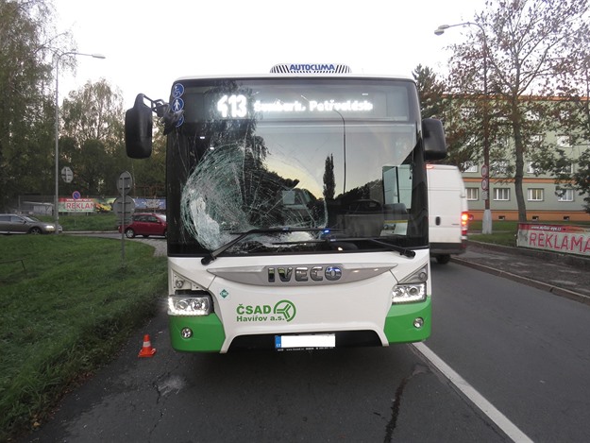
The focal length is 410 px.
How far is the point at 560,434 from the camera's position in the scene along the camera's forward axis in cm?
296

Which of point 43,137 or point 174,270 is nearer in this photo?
point 174,270

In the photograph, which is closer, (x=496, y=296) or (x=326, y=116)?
(x=326, y=116)

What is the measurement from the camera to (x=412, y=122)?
375 cm

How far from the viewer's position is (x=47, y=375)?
3829 millimetres

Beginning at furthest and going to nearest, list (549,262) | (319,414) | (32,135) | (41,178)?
(41,178)
(32,135)
(549,262)
(319,414)

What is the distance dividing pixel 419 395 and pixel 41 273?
1403 cm

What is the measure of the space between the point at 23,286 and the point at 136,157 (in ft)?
29.8

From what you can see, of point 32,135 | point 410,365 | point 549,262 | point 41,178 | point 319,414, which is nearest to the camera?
point 319,414

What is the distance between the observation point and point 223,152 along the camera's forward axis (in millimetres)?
3622

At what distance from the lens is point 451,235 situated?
36.4ft

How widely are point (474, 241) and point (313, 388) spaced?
582 inches

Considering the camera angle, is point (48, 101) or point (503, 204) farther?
point (503, 204)

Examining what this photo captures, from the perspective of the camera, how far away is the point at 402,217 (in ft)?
12.1

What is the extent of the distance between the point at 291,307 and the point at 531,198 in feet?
155

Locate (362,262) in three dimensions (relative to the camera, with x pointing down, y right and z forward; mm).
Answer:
(341, 564, 3470)

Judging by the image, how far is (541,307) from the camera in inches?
277

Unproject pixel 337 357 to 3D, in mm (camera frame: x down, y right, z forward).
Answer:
(1461, 457, 4437)

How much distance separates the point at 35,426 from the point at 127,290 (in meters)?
5.21

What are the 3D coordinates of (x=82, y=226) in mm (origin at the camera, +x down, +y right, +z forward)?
(383, -17428, 33896)

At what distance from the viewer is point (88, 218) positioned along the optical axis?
35.6 metres

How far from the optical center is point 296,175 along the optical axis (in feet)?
11.9

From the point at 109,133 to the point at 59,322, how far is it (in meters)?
54.8
